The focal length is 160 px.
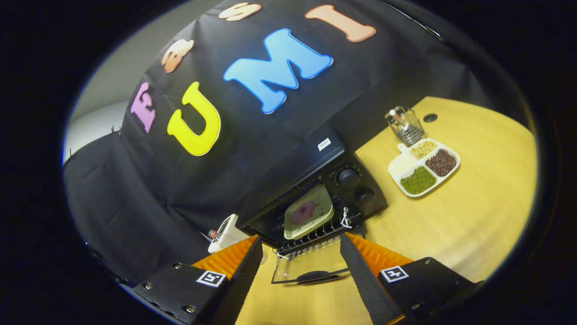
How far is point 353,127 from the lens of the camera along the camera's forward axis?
0.52 metres

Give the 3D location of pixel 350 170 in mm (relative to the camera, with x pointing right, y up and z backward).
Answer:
(108, -15, -262)

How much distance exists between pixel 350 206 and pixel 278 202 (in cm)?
15.0

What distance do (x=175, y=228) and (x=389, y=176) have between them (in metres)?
1.23

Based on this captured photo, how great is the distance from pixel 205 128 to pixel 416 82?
888 millimetres

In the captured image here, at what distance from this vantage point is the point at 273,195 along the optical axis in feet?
1.09

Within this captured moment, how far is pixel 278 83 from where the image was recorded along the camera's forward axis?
487 millimetres

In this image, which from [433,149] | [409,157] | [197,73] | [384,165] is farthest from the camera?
[197,73]

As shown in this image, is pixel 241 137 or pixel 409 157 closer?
pixel 409 157

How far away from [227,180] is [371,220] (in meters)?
0.62

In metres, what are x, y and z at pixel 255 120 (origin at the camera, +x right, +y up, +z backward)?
(-0.124, 0.178, -0.561)

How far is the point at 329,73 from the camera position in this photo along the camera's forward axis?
1.468ft

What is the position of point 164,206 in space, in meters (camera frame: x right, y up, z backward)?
(-0.834, -0.312, -0.783)

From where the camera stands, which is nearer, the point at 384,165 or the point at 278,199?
the point at 278,199

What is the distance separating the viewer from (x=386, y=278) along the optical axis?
0.167ft

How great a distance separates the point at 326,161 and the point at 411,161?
0.24m

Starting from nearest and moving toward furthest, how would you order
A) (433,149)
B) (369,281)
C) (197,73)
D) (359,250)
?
(369,281)
(359,250)
(433,149)
(197,73)

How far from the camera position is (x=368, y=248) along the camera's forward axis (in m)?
0.10

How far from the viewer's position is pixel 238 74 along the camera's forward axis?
48.8 cm

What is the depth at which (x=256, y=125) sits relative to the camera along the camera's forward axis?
571mm

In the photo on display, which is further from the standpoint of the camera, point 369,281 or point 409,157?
point 409,157

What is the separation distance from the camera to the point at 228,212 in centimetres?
78.4

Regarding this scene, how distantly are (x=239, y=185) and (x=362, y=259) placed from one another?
2.227 ft
